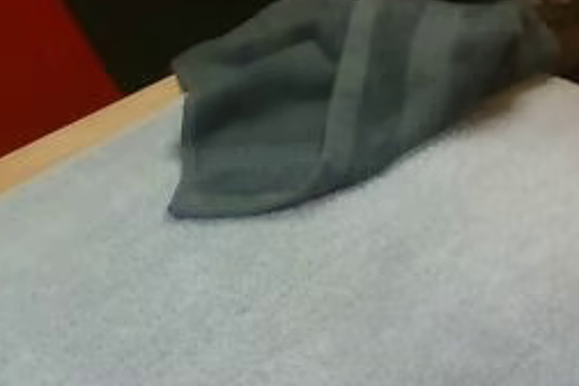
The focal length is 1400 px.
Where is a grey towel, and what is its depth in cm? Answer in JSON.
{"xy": [325, 86], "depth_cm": 89.8}
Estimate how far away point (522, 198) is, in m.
0.783
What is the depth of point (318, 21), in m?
0.946
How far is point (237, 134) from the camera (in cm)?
86.3
